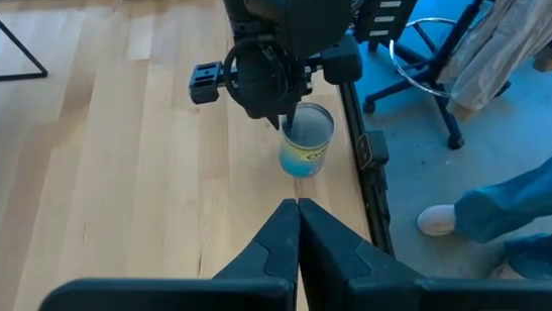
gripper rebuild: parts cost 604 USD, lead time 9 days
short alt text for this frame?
Robot gripper at a cup on a wooden table

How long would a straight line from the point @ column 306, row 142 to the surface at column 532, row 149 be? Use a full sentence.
A string stretched from the point @ column 306, row 142 to the surface at column 532, row 149 would measure 151.9 cm.

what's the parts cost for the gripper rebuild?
604 USD

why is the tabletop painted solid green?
It isn't green, it's light wood.

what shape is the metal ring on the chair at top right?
It's a circular hoop around the chair's post.

